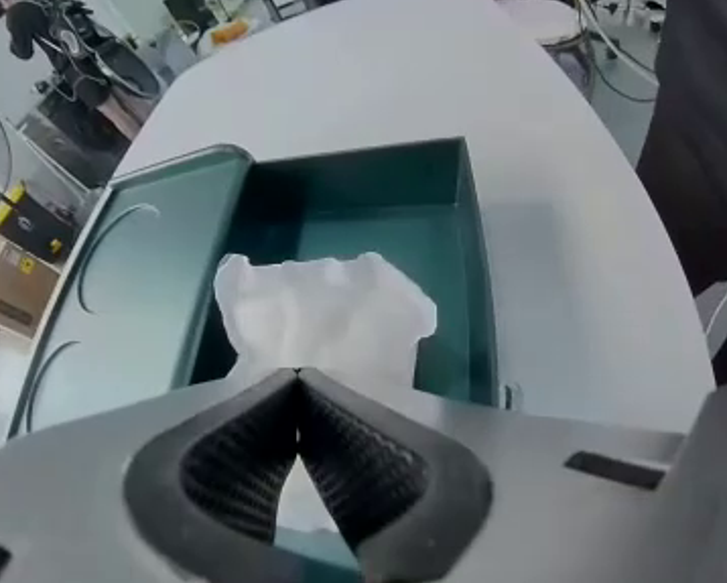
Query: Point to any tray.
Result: [399, 218]
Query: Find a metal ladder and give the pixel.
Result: not in the image
